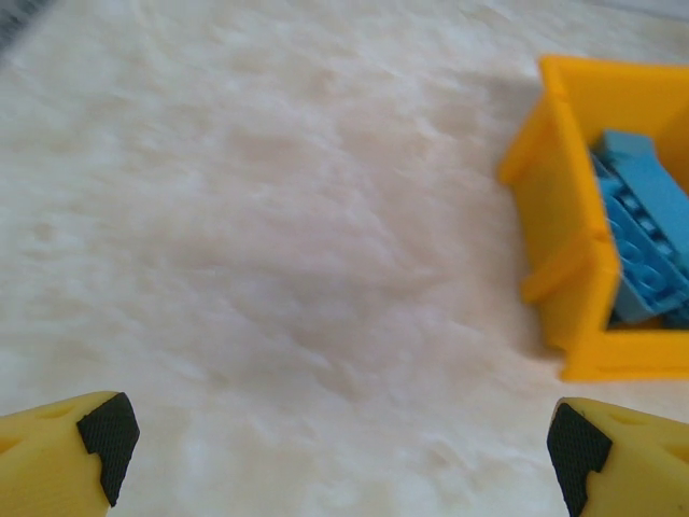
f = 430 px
Query: I want to know how far the spot at (x=571, y=254) is from the camera.
Result: ~8.1 inches
Query: Does the spot at (x=162, y=116) fall at a range of less than 6 inches from the camera? Answer yes or no.
Result: no
Query: Tell me whether the spot at (x=669, y=231) is closer to the camera than the spot at (x=99, y=469). Answer yes or no.
Result: no
Query: Depth estimate for the spot at (x=104, y=109), please.
Result: ~12.2 inches
Query: Calculate the distance from the spot at (x=104, y=109) to the spot at (x=99, y=469).
Result: ~11.8 inches
Query: Has the spot at (x=627, y=303) got more than 12 inches of space between it and the camera? Answer yes or no.
Result: no
